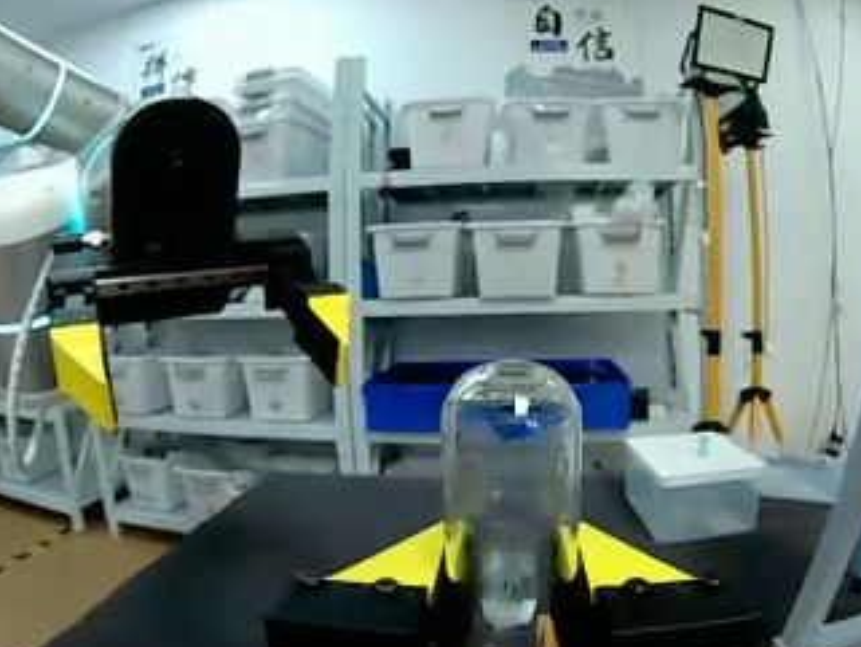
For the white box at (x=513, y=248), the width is twenty-five centimetres.
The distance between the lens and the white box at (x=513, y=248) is one hundred sixty-nine centimetres.
